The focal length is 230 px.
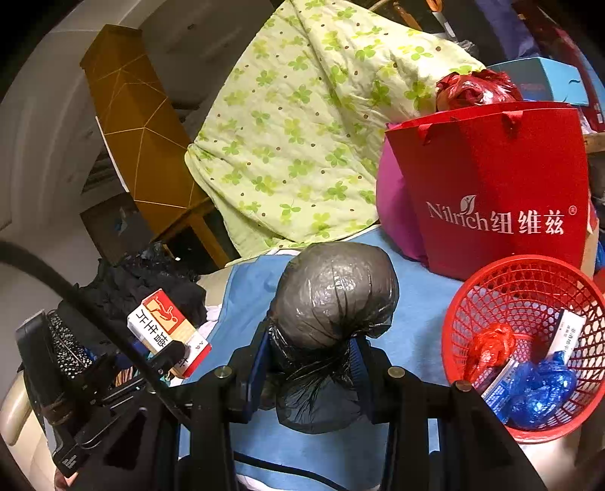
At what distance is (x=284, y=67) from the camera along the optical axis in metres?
0.841

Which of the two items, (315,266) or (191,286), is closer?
(315,266)

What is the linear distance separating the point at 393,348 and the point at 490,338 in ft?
0.596

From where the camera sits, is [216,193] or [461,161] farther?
[216,193]

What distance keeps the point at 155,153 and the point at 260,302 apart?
1003 mm

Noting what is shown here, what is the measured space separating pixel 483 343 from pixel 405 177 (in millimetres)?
305

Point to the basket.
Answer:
[529,287]

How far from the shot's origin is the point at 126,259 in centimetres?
101.3

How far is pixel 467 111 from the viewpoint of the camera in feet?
0.870

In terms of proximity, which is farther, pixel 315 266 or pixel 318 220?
pixel 318 220

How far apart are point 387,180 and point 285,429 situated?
0.623m

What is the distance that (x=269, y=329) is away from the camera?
11.1 centimetres

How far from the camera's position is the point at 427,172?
0.308 m

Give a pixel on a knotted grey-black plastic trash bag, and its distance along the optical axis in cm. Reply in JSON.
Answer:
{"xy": [332, 298], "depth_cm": 10.2}

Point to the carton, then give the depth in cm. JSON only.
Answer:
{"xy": [166, 328], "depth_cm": 18.6}

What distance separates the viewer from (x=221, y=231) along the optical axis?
1295 mm

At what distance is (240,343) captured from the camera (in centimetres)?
63.5

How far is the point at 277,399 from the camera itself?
0.379ft

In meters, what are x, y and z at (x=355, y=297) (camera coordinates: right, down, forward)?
(0.022, 0.014, 0.103)

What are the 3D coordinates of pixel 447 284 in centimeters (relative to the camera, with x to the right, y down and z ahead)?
(29.7, 3.9, 42.8)

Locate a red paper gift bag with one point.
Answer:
(503, 189)
